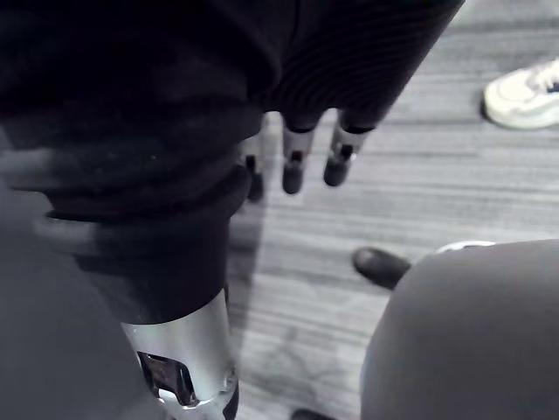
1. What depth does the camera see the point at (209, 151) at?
5.3 cm
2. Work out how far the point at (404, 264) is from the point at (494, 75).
41.2 cm
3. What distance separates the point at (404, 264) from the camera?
51.6 cm
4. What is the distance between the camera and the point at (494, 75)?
50.8 cm
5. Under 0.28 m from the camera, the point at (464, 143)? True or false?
false
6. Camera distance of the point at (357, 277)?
54.2 cm
